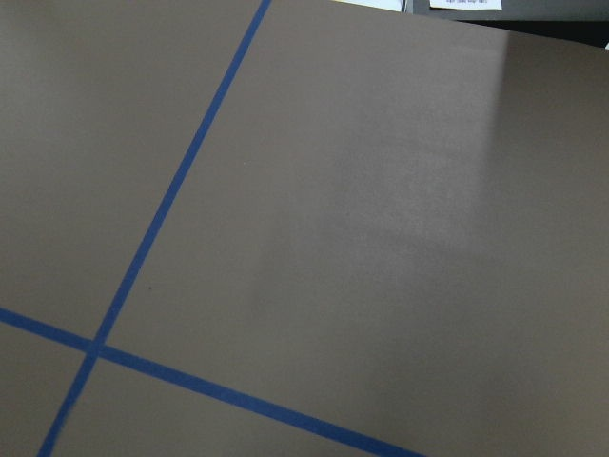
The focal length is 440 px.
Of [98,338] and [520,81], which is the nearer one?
[98,338]

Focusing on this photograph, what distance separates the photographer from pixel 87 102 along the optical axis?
439 mm

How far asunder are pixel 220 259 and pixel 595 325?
0.29m

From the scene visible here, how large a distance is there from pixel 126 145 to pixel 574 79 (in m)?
0.42

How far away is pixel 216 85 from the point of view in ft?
1.43

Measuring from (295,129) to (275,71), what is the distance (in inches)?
2.83

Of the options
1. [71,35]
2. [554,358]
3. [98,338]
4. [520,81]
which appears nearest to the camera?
[554,358]

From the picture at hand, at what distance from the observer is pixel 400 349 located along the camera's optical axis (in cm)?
32.8

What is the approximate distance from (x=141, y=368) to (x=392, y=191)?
24.7cm

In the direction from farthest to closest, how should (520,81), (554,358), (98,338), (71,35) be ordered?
1. (71,35)
2. (520,81)
3. (98,338)
4. (554,358)

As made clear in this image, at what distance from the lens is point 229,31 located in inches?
18.10

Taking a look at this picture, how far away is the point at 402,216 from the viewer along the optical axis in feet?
1.21

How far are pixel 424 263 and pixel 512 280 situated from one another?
0.07m

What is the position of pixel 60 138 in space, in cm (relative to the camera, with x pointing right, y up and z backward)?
(-23.7, 8.6, -42.5)

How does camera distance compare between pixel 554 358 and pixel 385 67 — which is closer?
pixel 554 358

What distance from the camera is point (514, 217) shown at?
1.184 feet

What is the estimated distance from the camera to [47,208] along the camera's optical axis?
39.6cm

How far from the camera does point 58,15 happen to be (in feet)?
1.60

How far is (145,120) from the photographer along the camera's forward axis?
42.5 centimetres

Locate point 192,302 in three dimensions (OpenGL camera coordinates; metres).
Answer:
(-0.091, -0.060, -0.353)

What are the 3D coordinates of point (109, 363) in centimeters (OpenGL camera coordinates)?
(-15.1, -10.5, -34.0)

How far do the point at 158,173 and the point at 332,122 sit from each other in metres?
0.17

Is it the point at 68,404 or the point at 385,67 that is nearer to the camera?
the point at 68,404
